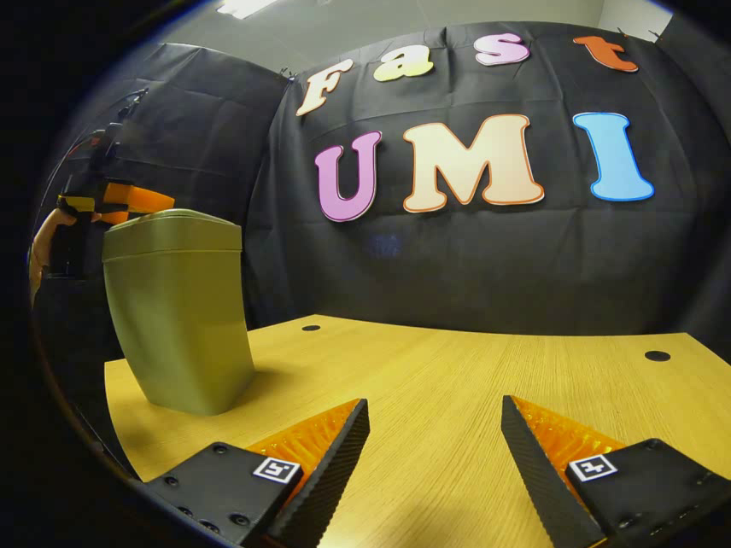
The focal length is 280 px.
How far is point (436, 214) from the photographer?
0.632 m

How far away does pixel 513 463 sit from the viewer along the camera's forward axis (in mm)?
164

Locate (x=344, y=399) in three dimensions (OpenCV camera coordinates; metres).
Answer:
(-0.040, 0.201, 0.349)

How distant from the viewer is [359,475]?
18.9cm

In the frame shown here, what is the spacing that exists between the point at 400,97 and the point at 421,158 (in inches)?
12.01

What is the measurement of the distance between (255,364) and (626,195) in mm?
881

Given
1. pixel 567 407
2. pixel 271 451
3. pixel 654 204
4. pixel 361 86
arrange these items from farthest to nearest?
pixel 361 86
pixel 654 204
pixel 567 407
pixel 271 451

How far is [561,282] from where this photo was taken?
1.511ft

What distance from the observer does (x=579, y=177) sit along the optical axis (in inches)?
16.10

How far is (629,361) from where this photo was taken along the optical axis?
0.264 m

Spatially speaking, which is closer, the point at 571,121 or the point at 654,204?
the point at 654,204

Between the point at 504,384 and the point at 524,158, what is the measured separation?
0.543m

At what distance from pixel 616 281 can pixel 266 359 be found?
77.1 cm

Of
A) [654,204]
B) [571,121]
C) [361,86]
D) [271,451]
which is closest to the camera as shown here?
[271,451]

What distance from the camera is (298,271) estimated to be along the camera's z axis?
97.8 centimetres

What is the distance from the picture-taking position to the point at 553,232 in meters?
0.460

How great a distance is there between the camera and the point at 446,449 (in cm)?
21.3

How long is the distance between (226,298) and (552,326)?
0.639 meters

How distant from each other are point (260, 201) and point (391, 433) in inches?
43.24

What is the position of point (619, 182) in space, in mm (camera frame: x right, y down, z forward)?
(514, -239, 345)

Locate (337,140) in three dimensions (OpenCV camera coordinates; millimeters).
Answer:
(-126, -517, 829)

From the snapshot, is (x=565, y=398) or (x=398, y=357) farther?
(x=398, y=357)

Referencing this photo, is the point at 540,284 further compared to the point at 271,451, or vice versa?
the point at 540,284
